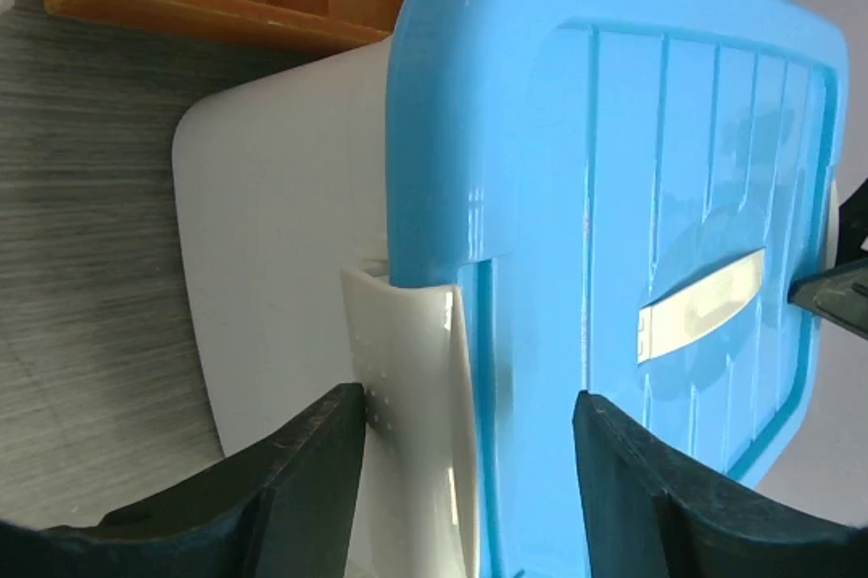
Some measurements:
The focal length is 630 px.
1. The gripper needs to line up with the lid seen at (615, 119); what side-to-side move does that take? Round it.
Right by 4 centimeters
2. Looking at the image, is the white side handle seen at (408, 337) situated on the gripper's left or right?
Left
